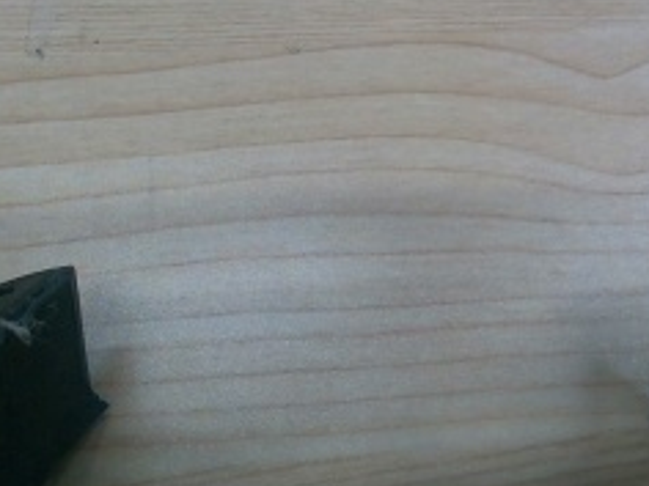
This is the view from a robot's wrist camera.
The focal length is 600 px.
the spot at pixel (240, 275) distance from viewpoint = 10.6 centimeters
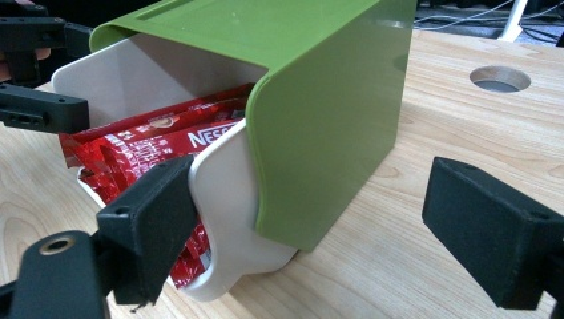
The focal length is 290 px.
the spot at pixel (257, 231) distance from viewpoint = 11.4 centimeters
